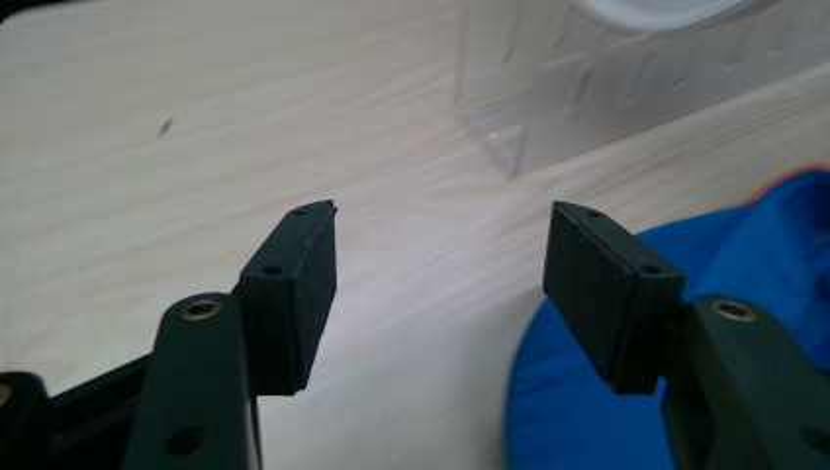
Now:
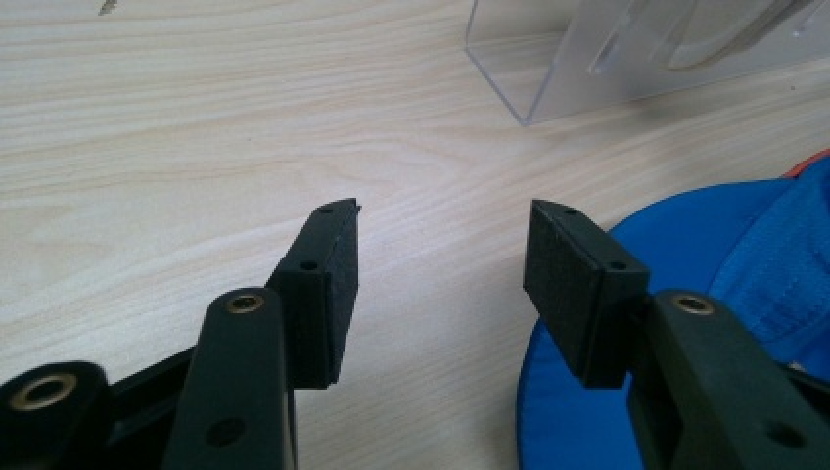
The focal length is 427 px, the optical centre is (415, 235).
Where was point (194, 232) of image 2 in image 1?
hidden
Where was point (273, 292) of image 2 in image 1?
on the gripper
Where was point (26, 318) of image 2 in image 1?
hidden
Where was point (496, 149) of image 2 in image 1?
[488, 203]
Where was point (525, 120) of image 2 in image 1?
[513, 173]
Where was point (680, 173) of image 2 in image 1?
[667, 201]
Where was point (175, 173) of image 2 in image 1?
[220, 259]
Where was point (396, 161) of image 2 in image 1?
[399, 226]
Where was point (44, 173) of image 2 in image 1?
[124, 271]
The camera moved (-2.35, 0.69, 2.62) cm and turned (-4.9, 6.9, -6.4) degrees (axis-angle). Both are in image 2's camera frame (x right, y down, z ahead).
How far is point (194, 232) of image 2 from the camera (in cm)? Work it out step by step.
Match in image 1: hidden, so can't triangulate
Depth by eye ≈ 15.2 cm
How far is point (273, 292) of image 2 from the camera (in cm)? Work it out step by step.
Match in image 1: it moves with the camera, so can't triangulate
Depth by eye ≈ 7.6 cm
